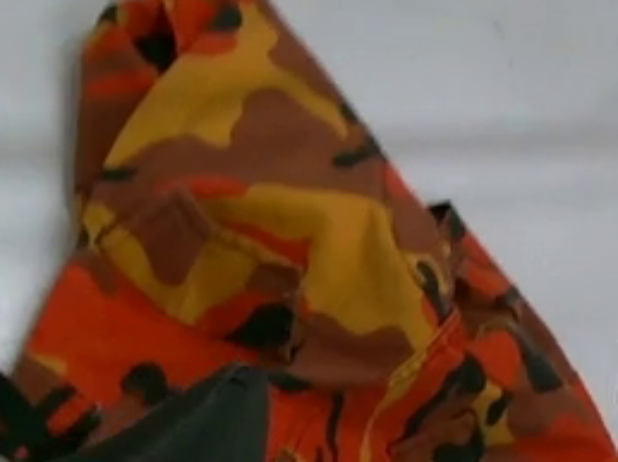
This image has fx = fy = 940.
What is the Euclidean distance between pixel [13, 257] and pixel [614, 396] in mm? Just the number. Answer: 429
Which is the far one, pixel [166, 22] or pixel [420, 63]? Answer: pixel [420, 63]
Does pixel [291, 116] lie beyond 400 mm of the camera? Answer: yes
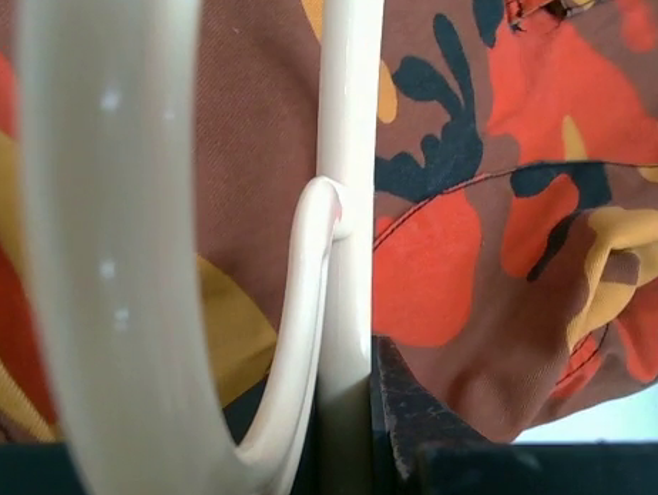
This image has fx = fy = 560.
What is the Euclidean distance between pixel [429, 154] and pixel [504, 179] in mm? Just the number. Answer: 38
Which is the far one, pixel [429, 154] or pixel [657, 368]? Answer: pixel [657, 368]
Does pixel [314, 296] lie beyond 50 mm of the camera? Answer: yes
